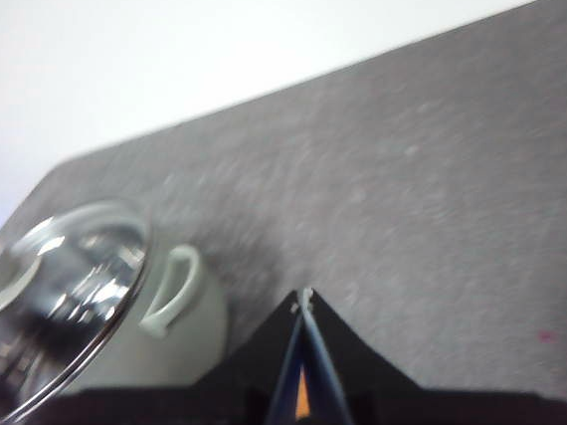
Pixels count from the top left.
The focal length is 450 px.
**Quick one: depth of the spot at pixel (395, 302)?**
Roughly 38.5 cm.

**I want to know how far the spot at pixel (295, 106) is from the camera.**
Roughly 72.9 cm.

**How far is the spot at pixel (191, 8) from me, looking through this camera?**
Roughly 74.0 cm.

